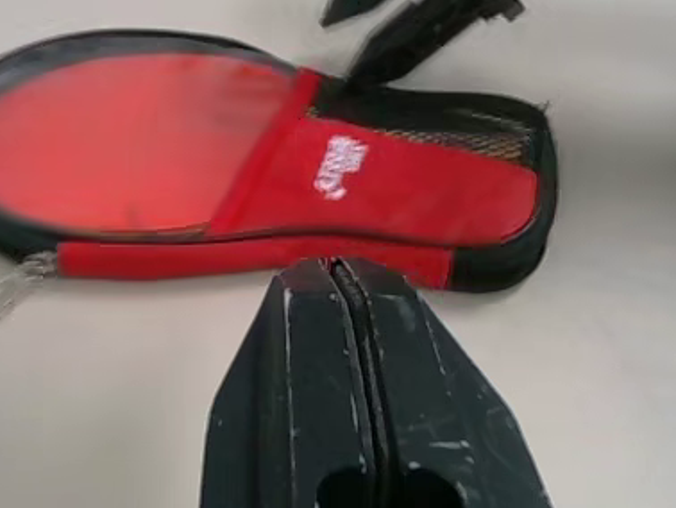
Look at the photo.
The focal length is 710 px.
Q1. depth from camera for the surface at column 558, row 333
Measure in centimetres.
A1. 25.6

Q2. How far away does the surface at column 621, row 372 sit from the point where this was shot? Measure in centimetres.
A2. 24.5

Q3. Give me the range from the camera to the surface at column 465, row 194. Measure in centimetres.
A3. 28.7

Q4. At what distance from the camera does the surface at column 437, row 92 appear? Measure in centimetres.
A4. 35.4

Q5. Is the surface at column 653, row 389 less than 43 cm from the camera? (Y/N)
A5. Y.

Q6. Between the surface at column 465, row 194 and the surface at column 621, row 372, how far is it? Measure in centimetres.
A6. 8.8

